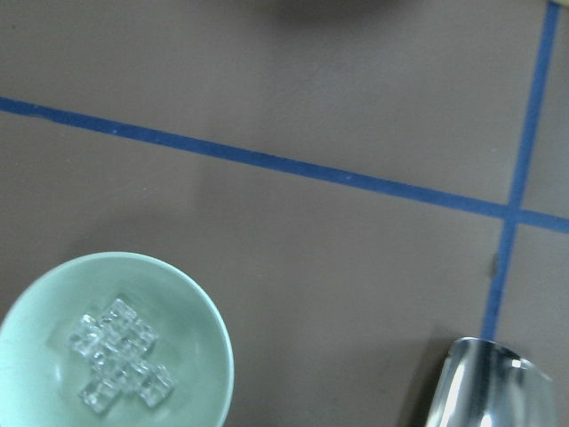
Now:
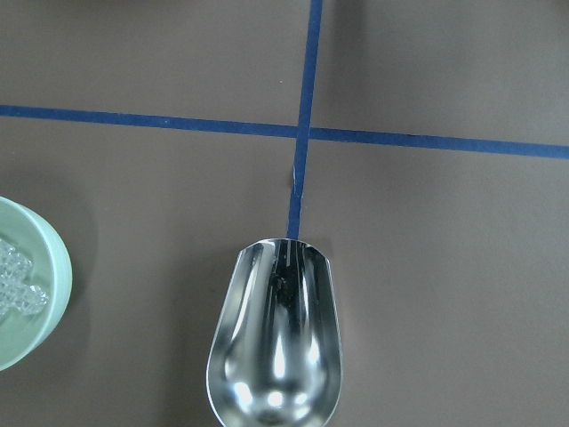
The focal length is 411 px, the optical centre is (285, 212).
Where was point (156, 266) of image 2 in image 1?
[316, 353]
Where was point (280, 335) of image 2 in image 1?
out of view
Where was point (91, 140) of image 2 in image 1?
[248, 187]
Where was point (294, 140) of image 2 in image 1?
[501, 221]
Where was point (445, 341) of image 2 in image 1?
out of view
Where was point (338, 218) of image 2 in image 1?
[543, 321]
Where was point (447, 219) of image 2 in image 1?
out of view
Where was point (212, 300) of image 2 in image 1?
[382, 403]
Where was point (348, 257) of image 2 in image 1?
[550, 368]
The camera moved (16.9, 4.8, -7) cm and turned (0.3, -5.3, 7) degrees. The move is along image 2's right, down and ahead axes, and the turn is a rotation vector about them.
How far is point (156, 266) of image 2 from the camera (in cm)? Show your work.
Same point in image 1: (316, 353)
Lens distortion: small
With the camera's turn undone = (316, 353) rotated by (-0.3, 5.3, -7) degrees = (372, 350)
Parallax in x = 372 − 156 = 216 px
Pixels from centre = 372 − 285 = 87 px
Depth = (focal length × move right − pixels from centre × move ahead) ÷ parallax = (411 × 16.9 − 87 × (-7)) ÷ 216 = (6945.9 − (-609)) ÷ 216 = 7554.9 ÷ 216 = 35.0 cm
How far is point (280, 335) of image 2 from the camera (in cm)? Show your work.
Same point in image 1: out of view, so can't triangulate
Estimated depth ≈ 31.1 cm
